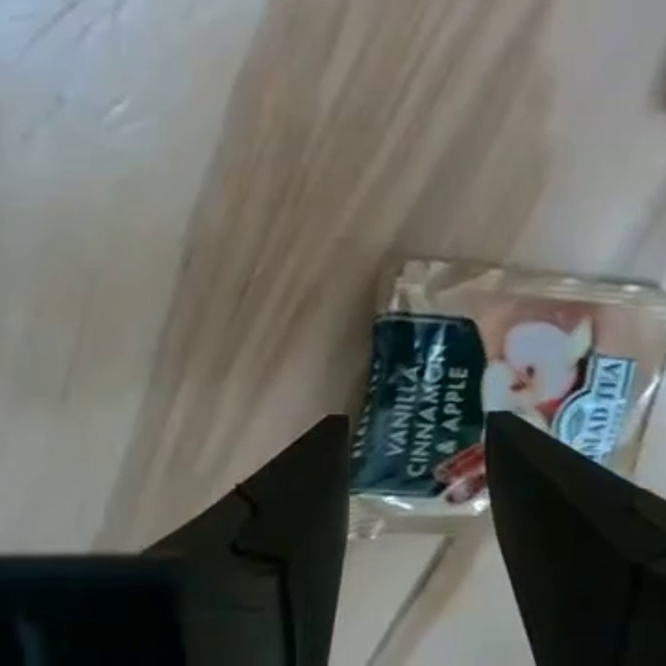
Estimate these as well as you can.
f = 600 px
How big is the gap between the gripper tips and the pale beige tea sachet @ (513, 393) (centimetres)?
4.1
